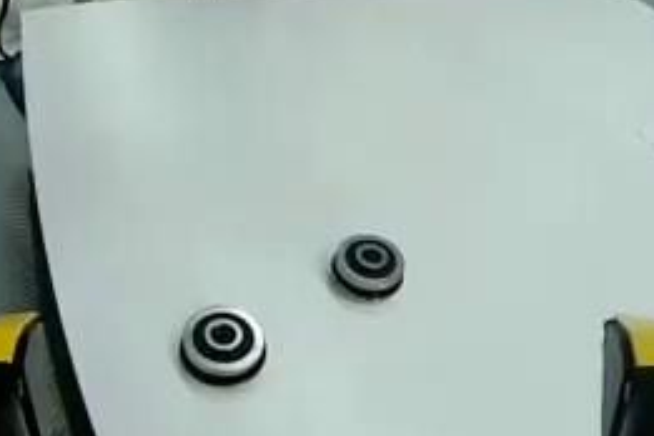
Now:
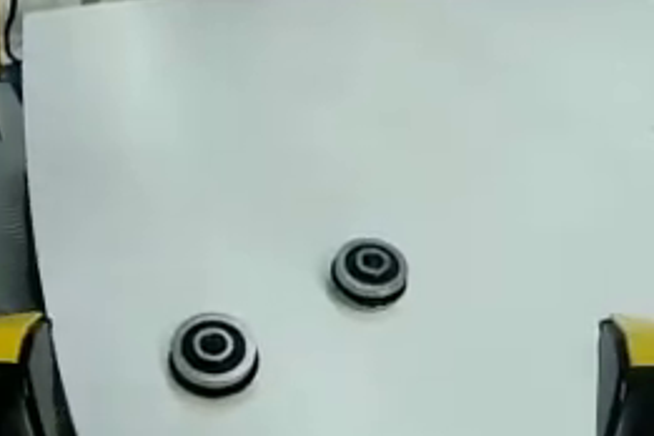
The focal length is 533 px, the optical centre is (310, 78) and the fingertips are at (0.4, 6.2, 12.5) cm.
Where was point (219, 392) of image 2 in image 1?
[228, 380]
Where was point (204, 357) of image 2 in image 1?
[214, 346]
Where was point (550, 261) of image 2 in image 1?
[540, 260]
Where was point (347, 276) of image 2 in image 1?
[347, 270]
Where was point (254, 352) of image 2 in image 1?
[262, 342]
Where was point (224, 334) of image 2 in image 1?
[233, 325]
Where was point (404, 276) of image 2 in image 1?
[401, 271]
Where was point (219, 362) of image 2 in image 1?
[228, 351]
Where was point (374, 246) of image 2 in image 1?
[372, 242]
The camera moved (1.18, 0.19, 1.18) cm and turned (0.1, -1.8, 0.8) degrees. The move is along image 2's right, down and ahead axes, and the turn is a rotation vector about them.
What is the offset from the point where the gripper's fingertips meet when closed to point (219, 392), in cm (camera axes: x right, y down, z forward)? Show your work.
Match in image 1: (228, 380)
Lens distortion: too large to triangulate
Depth ≈ 21.3 cm
Right of the camera ≈ -4.2 cm
Down from the camera ≈ 14.5 cm
Offset = (right, down, depth) − fingertips = (-4.2, 14.5, 21.3) − (0.4, 6.2, 12.5) = (-4.6, 8.3, 8.8) cm
Between the fingers? no
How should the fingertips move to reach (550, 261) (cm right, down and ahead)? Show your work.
Match in image 1: (540, 260)
Lens distortion: too large to triangulate
Depth ≈ 31.5 cm
Right of the camera ≈ 16.0 cm
Down from the camera ≈ 12.2 cm
Offset = (right, down, depth) − fingertips = (16.0, 12.2, 31.5) − (0.4, 6.2, 12.5) = (15.6, 6.0, 19.0) cm
Between the fingers? no
